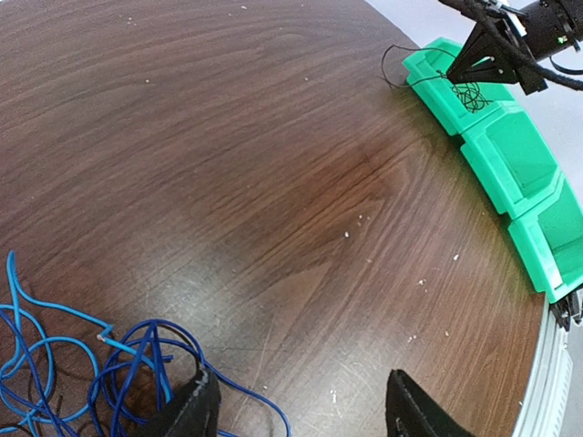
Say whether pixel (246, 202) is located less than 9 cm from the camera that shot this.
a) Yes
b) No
b
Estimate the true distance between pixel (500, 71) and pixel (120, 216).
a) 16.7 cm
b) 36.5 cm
b
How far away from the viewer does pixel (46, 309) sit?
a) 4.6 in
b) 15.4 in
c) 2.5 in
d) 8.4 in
a
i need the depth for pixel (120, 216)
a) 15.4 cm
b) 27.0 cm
a
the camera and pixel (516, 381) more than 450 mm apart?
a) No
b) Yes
a
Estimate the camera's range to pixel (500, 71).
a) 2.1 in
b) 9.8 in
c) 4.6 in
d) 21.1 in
b
